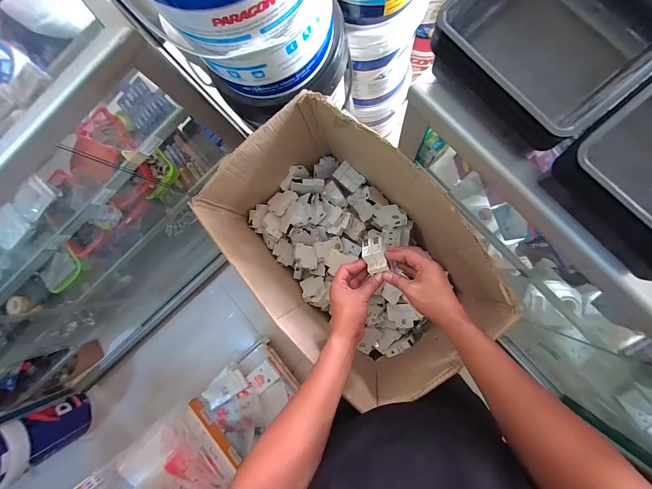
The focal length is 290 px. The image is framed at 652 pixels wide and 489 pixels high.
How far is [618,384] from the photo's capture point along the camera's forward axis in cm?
70.7

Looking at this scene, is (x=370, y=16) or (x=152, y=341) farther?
(x=152, y=341)

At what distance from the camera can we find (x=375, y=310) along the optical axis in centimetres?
77.6

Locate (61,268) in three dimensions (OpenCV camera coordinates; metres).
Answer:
(-0.817, 0.073, 0.892)

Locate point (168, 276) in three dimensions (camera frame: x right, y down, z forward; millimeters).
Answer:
(-692, 142, 1276)

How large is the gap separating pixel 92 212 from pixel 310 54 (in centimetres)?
65.9

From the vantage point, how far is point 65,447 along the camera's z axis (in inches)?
62.06

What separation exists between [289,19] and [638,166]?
1.469 ft

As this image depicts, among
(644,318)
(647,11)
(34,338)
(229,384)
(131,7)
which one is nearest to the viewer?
(647,11)

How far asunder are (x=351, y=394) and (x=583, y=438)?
1.033 feet

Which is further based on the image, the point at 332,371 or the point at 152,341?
the point at 152,341

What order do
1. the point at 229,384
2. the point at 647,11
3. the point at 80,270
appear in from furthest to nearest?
the point at 229,384, the point at 80,270, the point at 647,11

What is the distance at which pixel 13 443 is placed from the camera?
130.6 centimetres

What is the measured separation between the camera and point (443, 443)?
31.6 centimetres

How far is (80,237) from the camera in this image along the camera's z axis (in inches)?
34.70

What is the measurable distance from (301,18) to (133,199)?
0.685 m

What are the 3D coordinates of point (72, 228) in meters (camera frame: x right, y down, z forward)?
(-0.609, -0.039, 0.696)

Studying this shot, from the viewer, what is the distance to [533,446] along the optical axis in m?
0.319

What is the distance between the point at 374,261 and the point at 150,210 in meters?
0.973

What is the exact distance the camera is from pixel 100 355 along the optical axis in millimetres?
1466

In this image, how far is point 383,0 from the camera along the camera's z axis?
25.55 inches

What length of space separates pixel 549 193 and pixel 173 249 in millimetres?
1197
